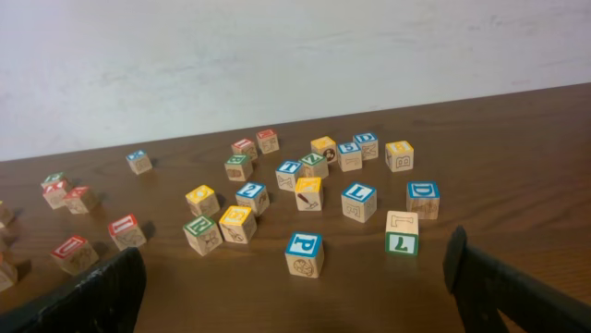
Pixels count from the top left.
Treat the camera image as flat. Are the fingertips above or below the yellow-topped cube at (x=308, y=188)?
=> Below
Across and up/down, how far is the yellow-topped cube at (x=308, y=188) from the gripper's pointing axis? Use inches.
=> Right: 0.7 in and down: 4.2 in
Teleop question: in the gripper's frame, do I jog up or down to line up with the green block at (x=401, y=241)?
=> Down
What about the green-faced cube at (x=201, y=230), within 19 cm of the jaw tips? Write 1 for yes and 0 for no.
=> 0
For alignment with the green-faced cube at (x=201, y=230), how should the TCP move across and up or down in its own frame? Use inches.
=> Left: 4.0 in and down: 5.2 in
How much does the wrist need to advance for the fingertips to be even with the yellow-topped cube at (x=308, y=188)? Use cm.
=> About 24.9 cm
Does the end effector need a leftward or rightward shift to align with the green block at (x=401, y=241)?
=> Right
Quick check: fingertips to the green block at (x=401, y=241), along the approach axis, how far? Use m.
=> About 0.162 m
